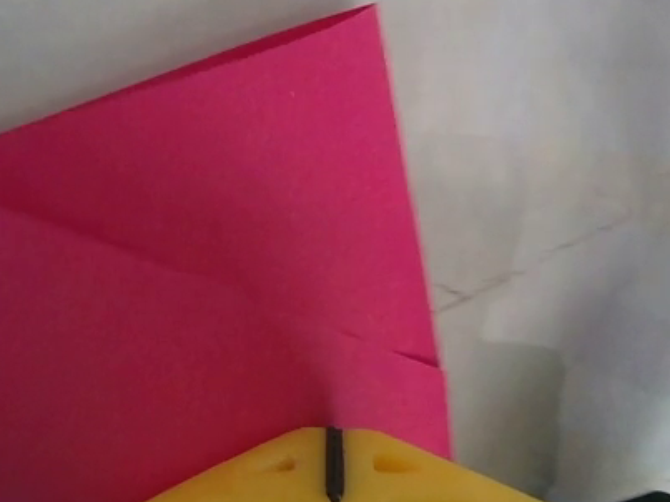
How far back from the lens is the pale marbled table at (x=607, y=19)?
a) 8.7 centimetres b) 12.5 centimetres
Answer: b) 12.5 centimetres
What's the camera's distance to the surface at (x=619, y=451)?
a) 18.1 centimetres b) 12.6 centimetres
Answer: a) 18.1 centimetres
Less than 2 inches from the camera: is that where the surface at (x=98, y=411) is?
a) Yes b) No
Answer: b) No
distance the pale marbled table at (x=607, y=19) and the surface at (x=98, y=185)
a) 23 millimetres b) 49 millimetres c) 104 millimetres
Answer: c) 104 millimetres
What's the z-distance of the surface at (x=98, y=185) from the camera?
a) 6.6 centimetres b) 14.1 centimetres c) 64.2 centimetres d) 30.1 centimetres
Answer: a) 6.6 centimetres
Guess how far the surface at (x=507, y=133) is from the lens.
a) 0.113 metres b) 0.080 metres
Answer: a) 0.113 metres
